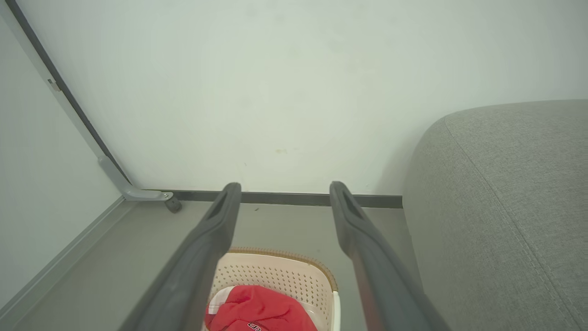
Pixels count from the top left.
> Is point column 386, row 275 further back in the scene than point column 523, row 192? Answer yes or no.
No.
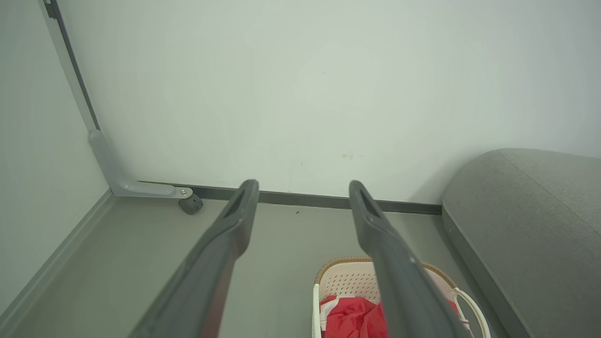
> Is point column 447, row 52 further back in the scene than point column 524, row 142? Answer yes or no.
No.
